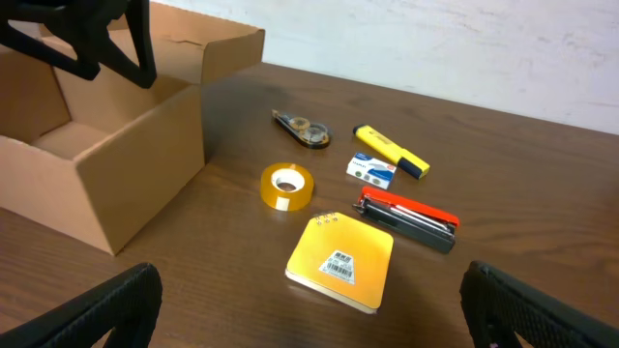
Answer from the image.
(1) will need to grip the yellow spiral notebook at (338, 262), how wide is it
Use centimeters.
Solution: 7.8 centimeters, roughly.
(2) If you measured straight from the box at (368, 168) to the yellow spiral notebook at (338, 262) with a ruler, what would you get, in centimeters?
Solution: I get 13.8 centimeters.
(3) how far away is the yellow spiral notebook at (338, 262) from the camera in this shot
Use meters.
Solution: About 0.266 meters from the camera.
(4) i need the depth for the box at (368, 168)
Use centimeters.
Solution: 36.8 centimeters from the camera.
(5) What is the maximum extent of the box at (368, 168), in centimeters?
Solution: I'd say 5.1 centimeters.
